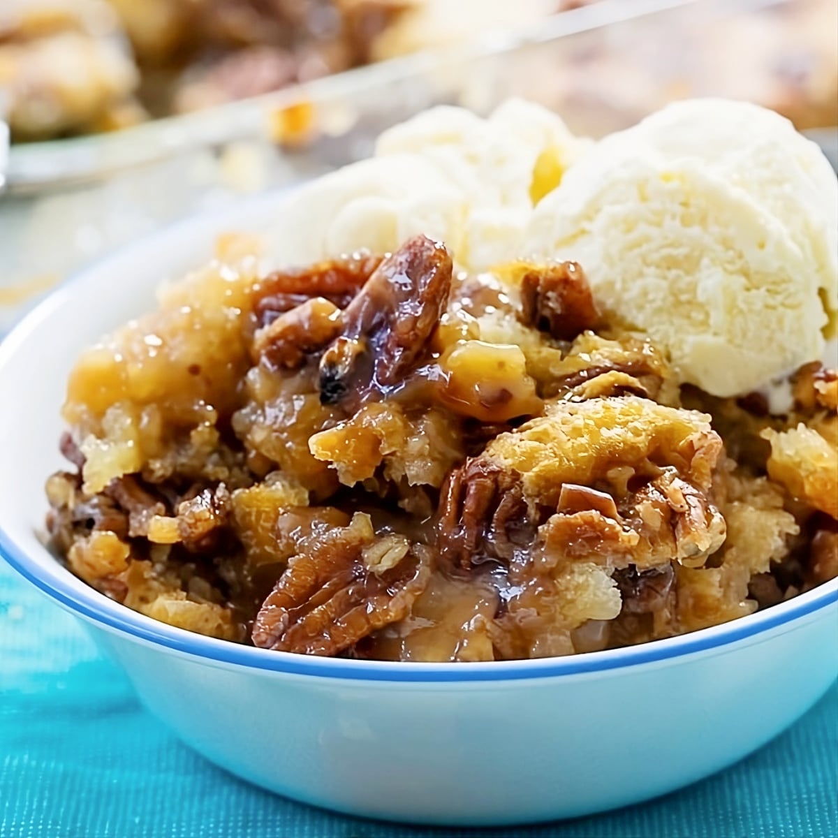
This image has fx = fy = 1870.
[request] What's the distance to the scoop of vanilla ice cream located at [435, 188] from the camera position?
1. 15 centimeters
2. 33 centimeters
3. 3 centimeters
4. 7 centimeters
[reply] 2
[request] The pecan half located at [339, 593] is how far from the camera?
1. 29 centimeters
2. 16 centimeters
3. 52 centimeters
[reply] 1
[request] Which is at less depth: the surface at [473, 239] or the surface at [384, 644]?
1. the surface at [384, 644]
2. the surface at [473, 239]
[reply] 1
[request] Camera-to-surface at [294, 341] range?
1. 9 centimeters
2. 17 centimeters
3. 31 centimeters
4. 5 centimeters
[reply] 3
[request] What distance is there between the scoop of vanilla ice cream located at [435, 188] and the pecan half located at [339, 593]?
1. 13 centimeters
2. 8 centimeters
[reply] 2
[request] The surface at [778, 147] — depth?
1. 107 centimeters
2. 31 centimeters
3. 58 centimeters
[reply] 2
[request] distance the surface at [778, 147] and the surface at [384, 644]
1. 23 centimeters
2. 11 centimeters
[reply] 2
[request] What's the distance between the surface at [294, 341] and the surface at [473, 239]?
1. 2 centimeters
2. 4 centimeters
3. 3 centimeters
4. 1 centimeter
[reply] 2
